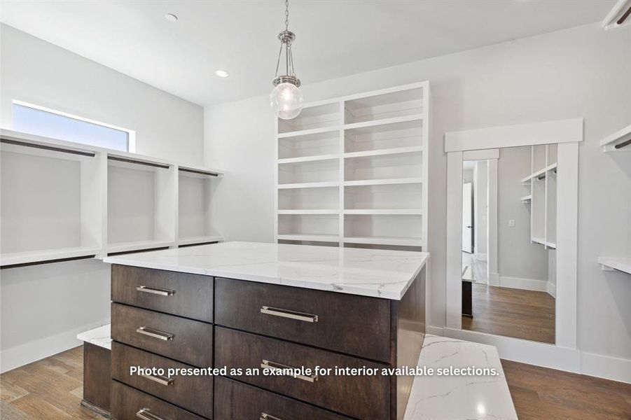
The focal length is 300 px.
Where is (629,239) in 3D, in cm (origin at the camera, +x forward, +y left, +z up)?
(223, -237, -22)

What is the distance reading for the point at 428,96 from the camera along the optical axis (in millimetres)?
2594

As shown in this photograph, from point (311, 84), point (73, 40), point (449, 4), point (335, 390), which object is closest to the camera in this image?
point (335, 390)

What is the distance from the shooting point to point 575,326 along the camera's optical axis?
93.0 inches

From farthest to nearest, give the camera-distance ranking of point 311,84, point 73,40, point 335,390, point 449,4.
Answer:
point 311,84 > point 73,40 > point 449,4 > point 335,390

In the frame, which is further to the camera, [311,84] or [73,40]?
[311,84]

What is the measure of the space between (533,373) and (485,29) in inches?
110

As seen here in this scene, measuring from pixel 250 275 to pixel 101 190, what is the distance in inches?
91.6

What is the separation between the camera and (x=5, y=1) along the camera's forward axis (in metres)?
2.11

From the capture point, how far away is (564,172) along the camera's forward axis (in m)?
2.42

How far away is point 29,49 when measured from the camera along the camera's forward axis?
98.1 inches

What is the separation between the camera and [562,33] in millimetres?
2436

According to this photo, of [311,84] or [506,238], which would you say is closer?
[506,238]

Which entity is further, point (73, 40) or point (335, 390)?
point (73, 40)

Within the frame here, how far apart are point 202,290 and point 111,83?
2.98m

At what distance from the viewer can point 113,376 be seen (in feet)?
5.09

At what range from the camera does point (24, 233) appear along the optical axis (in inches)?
96.5

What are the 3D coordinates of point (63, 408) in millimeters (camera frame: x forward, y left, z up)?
(1877, 1598, -1258)

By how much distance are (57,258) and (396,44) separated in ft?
11.1

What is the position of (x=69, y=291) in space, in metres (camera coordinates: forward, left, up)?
(2.77, 2.30, -0.76)

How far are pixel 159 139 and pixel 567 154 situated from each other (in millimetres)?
4166

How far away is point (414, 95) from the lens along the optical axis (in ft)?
9.18

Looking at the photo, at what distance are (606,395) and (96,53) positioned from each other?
16.3 feet
